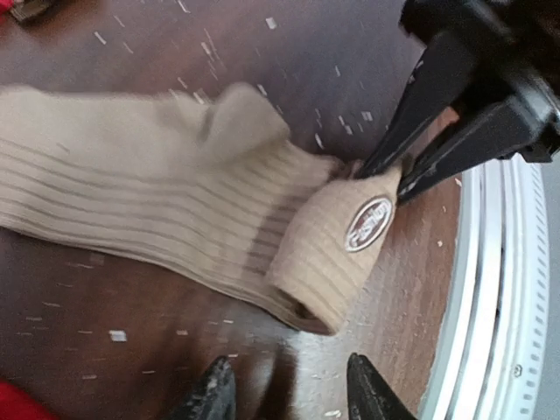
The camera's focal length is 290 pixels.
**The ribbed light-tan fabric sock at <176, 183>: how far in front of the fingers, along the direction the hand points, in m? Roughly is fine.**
around 0.06 m

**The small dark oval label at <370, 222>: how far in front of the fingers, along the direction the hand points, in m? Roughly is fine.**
around 0.04 m

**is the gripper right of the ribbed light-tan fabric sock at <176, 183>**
yes

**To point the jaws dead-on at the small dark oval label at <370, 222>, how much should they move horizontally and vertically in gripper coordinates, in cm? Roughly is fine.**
right by 3 cm and up by 4 cm

